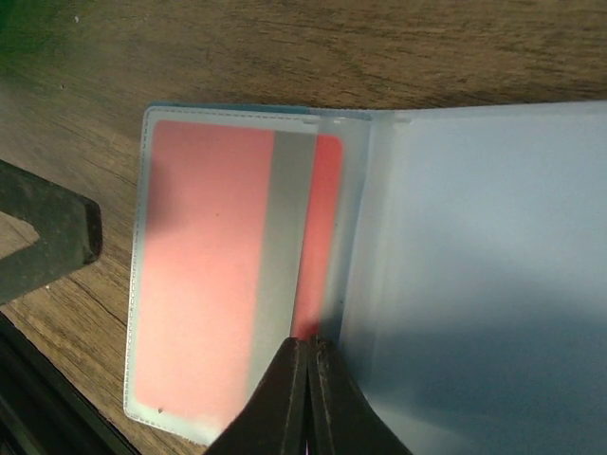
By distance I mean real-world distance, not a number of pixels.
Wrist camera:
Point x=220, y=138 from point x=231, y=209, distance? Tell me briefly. Straight-line distance, point x=220, y=138 to point x=231, y=209: 0.019 m.
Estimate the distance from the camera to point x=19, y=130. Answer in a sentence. Measured from the camera, point x=19, y=130 is 0.183 m away.
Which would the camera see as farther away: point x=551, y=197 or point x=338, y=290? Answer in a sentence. Measured from the camera, the farther of point x=551, y=197 and point x=338, y=290 is point x=338, y=290.
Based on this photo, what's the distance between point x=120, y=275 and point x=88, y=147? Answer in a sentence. Point x=120, y=275 and point x=88, y=147 are 0.056 m apart.
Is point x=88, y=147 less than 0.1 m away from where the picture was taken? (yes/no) No.
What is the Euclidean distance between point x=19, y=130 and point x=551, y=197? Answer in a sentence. The distance separating point x=19, y=130 and point x=551, y=197 is roughly 0.225 m.
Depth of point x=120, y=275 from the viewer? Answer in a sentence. Point x=120, y=275 is at a depth of 0.144 m.
